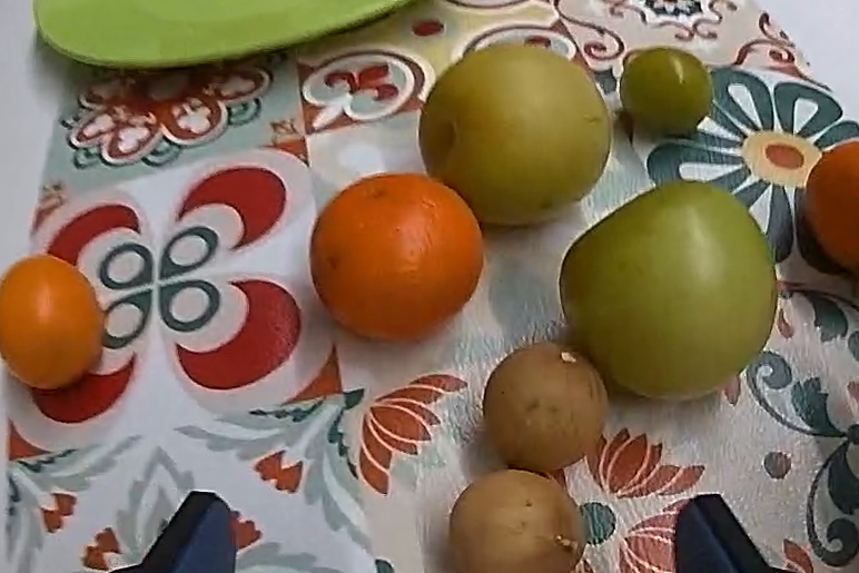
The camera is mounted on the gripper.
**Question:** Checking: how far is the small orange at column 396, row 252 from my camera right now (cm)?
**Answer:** I'd estimate 14.8 centimeters.

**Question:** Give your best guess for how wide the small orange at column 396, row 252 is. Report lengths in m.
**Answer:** 0.039 meters wide.

